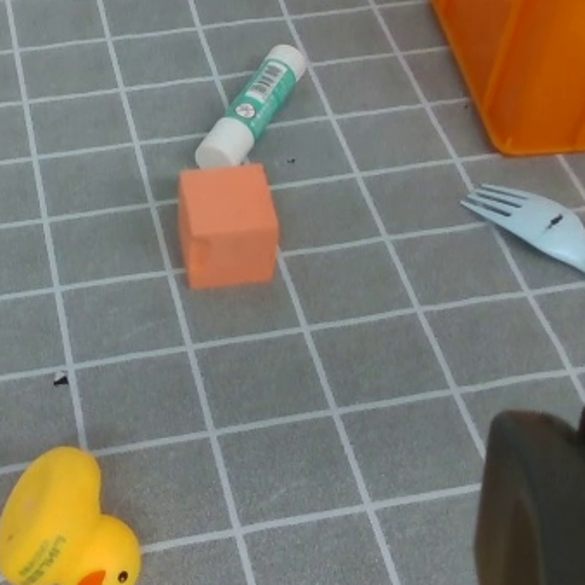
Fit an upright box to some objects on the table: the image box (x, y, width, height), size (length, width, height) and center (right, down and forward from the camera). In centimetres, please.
1. orange block: [178, 164, 101, 125], [3.9, 3.6, 3.8], [-2.9, -2.6, 44.7] cm

